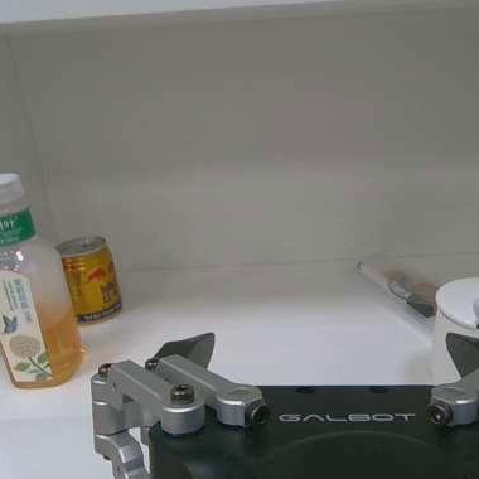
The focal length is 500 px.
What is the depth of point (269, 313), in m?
0.60
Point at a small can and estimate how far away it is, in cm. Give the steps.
Pixel: (90, 269)
Endpoints: (80, 237), (102, 320)
Size in the image = sqrt((102 - 80)^2 + (320 - 237)^2) = 86 px
Physical size ≈ 10.3 cm
Distance from the camera = focal length * physical size / size in the image = 500 * 10.3 / 86 = 59.9 cm
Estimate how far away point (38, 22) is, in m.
0.40
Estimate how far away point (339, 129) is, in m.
0.66
